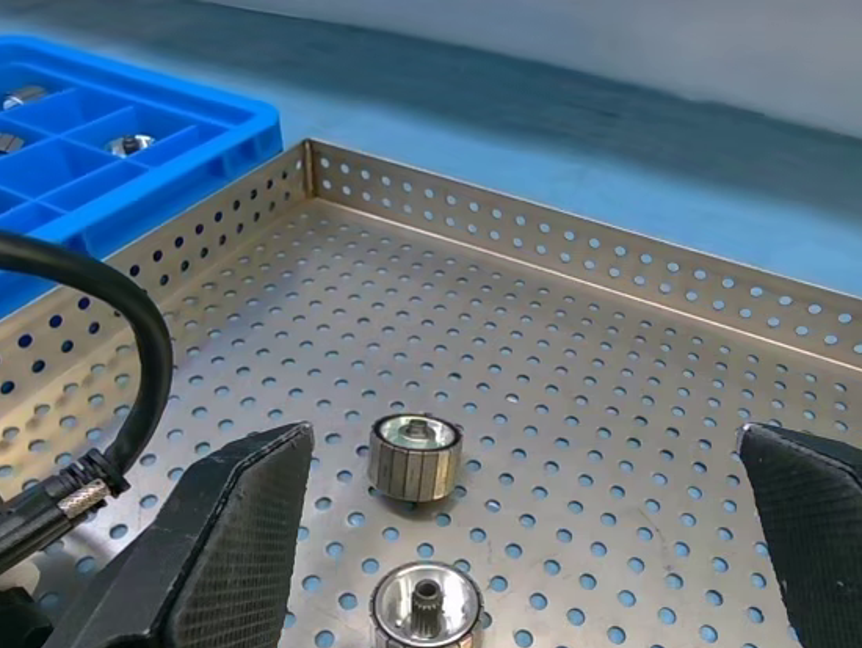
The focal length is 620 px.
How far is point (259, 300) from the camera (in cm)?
33.1
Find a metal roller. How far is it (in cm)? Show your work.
Position in the image: (414, 447)
Endpoints: (371, 455), (460, 460)
Apparent size = sqrt((460 - 371)^2 + (460 - 455)^2) = 89 px
Real size ≈ 3.4 cm
Depth = focal length * real size / apparent size = 620 * 3.4 / 89 = 23.7 cm
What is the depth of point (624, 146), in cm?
48.8
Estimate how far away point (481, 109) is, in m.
0.520
